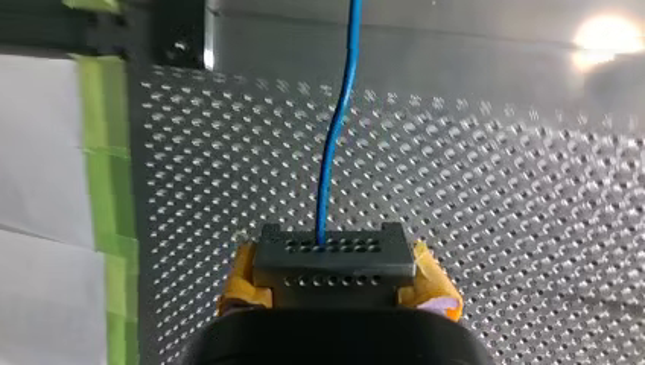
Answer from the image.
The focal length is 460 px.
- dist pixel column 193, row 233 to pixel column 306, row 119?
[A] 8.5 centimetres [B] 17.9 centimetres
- [B] 17.9 centimetres
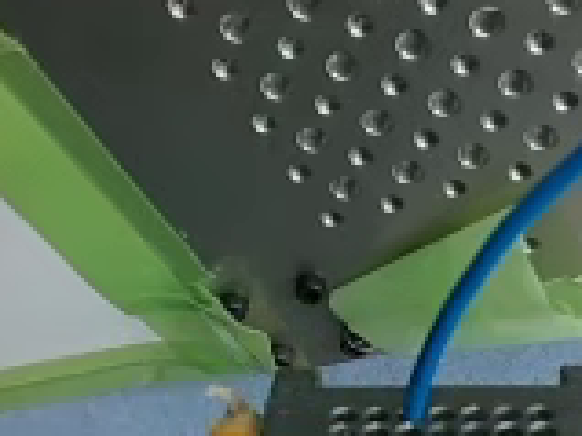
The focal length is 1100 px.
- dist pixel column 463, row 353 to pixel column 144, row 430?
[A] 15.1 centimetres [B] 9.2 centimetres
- [A] 15.1 centimetres
